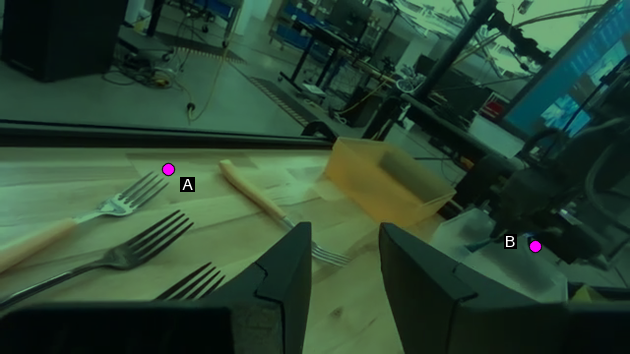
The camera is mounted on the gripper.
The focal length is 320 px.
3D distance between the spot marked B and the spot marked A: 1012 millimetres
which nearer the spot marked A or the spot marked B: The spot marked A
